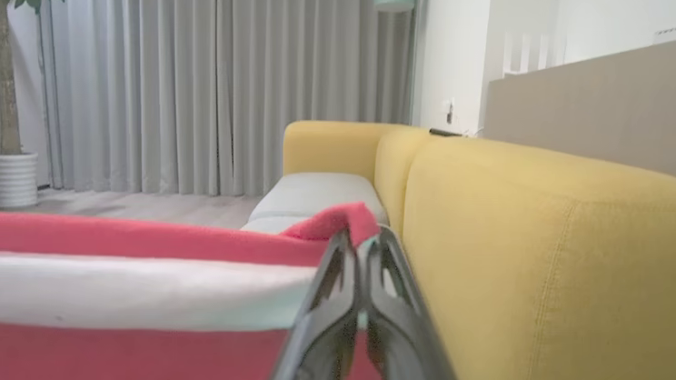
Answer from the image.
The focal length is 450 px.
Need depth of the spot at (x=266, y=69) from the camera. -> 356.2 centimetres.
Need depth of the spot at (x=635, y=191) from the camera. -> 53.4 centimetres.
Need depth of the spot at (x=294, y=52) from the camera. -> 353.9 centimetres.
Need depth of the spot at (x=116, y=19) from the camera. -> 350.9 centimetres.
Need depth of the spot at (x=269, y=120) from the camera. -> 362.2 centimetres.
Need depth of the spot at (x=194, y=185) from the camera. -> 370.4 centimetres.
